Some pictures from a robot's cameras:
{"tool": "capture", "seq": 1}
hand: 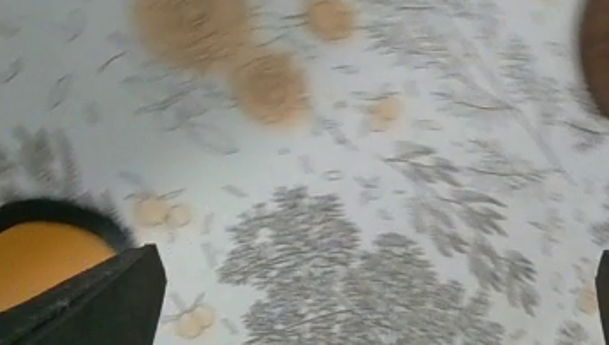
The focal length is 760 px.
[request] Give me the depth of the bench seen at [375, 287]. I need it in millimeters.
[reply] Estimated at 329 mm.
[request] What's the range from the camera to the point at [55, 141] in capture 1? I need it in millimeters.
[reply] It's about 289 mm away.
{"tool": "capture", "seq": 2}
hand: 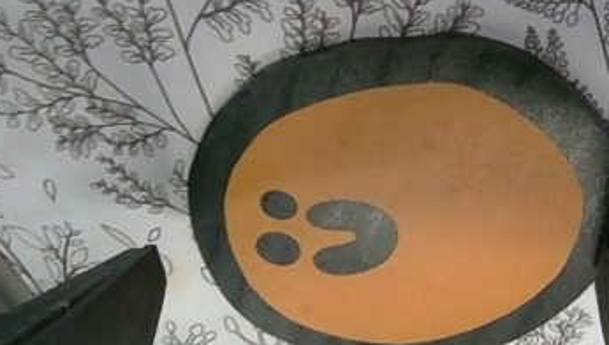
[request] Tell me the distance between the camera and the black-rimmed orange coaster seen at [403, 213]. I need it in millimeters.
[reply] That's 151 mm.
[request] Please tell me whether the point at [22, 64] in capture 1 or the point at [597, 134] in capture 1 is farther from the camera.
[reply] The point at [597, 134] in capture 1 is more distant.
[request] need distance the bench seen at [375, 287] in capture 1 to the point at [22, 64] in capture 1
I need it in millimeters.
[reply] 166 mm or so.
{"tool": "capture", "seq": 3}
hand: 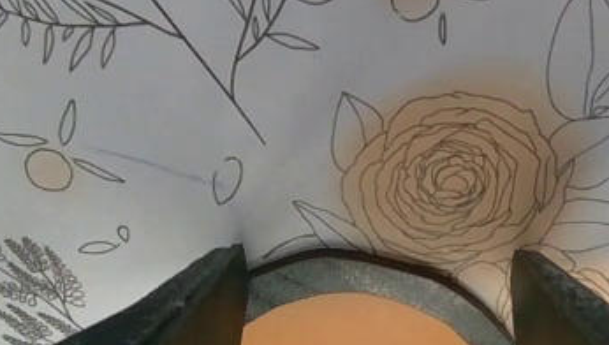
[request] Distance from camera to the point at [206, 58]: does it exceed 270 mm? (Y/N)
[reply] N.
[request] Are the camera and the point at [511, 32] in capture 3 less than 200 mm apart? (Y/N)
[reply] Y.
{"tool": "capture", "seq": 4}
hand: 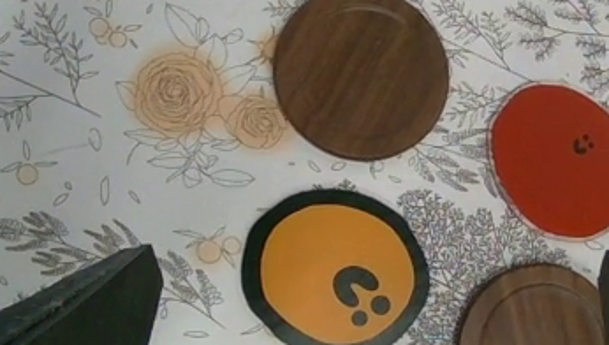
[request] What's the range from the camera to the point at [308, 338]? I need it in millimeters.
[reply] 362 mm from the camera.
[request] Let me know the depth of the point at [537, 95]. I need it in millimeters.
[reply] That's 393 mm.
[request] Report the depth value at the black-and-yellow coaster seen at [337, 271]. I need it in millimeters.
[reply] The depth is 368 mm.
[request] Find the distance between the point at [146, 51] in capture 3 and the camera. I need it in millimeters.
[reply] Its depth is about 135 mm.
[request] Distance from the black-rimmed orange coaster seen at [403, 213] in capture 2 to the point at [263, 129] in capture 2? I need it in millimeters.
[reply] Somewhere around 33 mm.
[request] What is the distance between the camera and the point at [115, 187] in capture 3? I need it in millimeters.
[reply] Its depth is about 149 mm.
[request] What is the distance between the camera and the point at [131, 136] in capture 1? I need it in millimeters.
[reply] Roughly 296 mm.
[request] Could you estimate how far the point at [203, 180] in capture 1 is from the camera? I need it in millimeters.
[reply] The camera is 305 mm from the point at [203, 180] in capture 1.
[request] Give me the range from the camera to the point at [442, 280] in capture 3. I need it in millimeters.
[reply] Depth: 154 mm.
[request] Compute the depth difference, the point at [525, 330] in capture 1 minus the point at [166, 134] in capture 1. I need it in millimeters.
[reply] 53 mm.
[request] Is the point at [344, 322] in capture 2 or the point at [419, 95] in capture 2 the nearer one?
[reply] The point at [419, 95] in capture 2 is closest.
